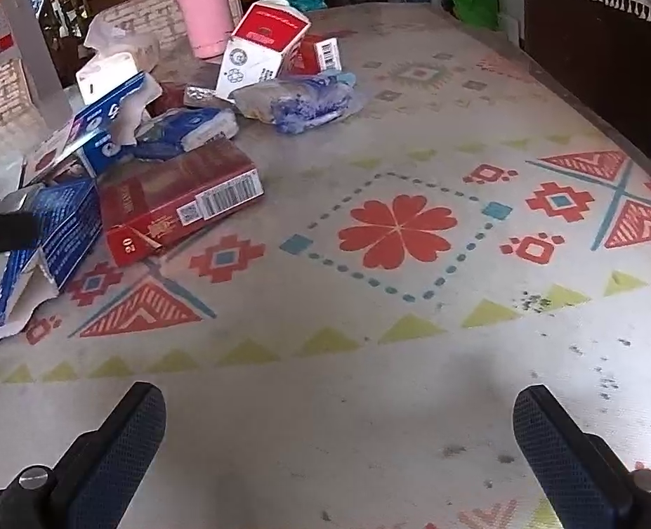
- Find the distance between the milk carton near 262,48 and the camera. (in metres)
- 0.274 m
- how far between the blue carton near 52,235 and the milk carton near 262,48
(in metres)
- 0.186 m
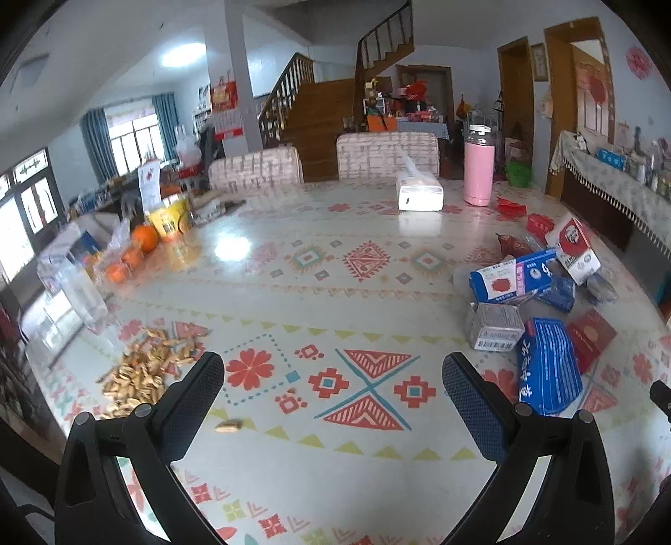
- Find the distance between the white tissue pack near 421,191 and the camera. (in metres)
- 0.478 m
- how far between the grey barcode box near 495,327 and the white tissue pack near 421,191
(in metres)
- 0.355 m
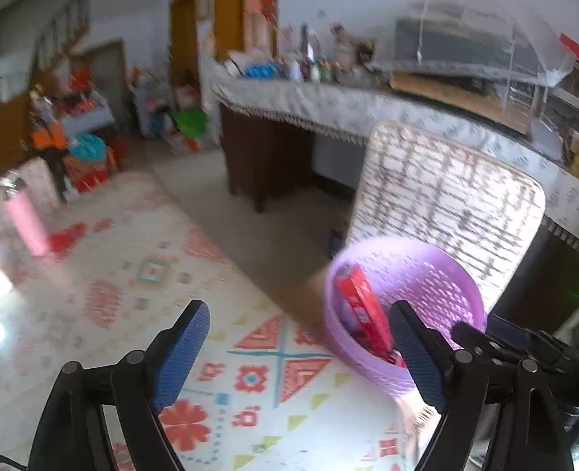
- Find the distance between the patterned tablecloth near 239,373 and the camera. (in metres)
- 0.225 m
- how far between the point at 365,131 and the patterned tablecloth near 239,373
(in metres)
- 0.871 m
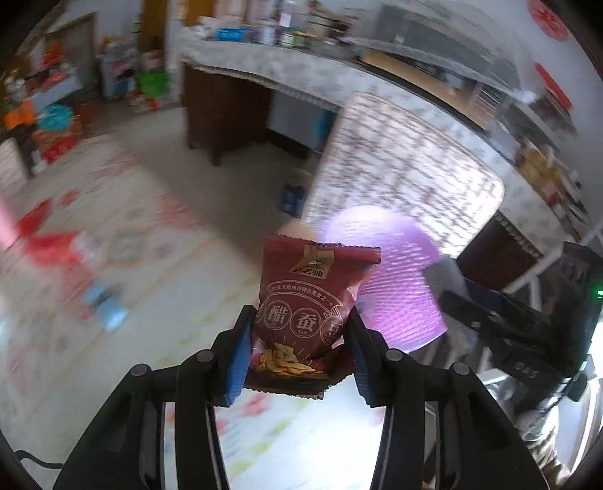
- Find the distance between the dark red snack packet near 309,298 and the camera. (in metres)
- 0.101 m
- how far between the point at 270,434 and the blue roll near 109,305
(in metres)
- 0.202 m
